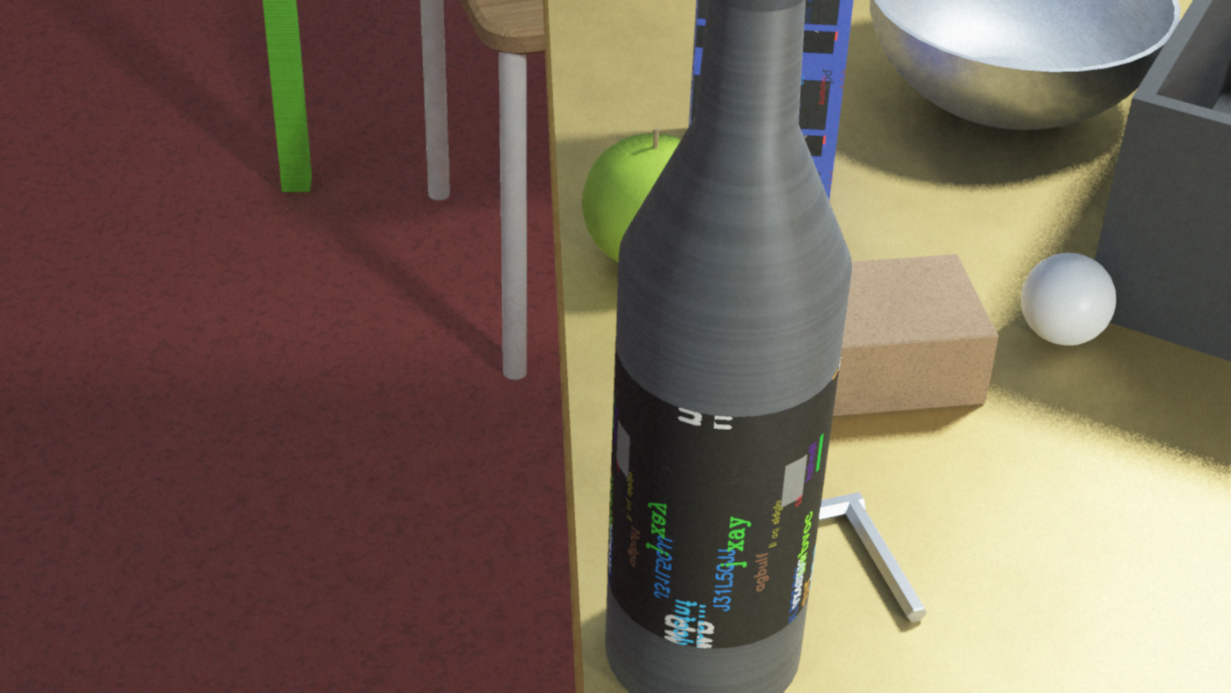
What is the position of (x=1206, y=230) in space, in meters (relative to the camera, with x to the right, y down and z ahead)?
(0.265, -0.052, 0.844)

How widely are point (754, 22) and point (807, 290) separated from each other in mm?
90

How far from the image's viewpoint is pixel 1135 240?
34.02 inches

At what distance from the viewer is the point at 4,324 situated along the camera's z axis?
7.361 feet

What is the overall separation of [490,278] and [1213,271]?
154.9 centimetres

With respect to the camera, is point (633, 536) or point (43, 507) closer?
point (633, 536)

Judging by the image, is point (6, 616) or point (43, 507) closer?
point (6, 616)

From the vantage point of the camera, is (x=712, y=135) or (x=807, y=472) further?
(x=807, y=472)

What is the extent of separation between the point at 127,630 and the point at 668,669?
130.0 cm

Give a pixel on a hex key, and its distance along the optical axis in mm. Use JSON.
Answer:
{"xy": [876, 550], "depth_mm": 763}

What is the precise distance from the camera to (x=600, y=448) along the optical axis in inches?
32.14

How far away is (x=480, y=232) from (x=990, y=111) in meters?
1.48

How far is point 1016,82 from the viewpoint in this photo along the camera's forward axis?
960 mm

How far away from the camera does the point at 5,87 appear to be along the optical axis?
2658mm

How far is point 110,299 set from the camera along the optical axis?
7.505ft

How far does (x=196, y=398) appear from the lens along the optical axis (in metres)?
2.15

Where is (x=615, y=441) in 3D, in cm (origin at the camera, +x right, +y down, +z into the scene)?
(0.0, 3.3, 65.1)

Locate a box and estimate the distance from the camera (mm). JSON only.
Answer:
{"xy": [914, 338], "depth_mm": 818}

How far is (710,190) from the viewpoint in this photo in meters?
0.57
